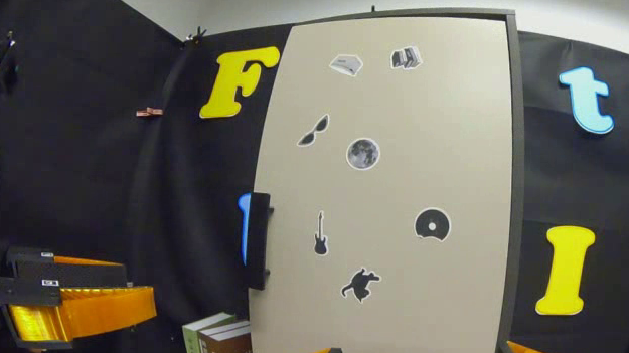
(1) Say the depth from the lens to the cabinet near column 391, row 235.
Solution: 39.7 cm
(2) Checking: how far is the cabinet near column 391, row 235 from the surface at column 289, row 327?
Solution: 22.6 cm
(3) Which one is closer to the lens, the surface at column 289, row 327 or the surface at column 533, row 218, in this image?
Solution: the surface at column 289, row 327
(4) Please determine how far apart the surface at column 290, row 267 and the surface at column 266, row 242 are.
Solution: 5.7 cm
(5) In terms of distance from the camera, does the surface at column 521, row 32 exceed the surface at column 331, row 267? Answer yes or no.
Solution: yes
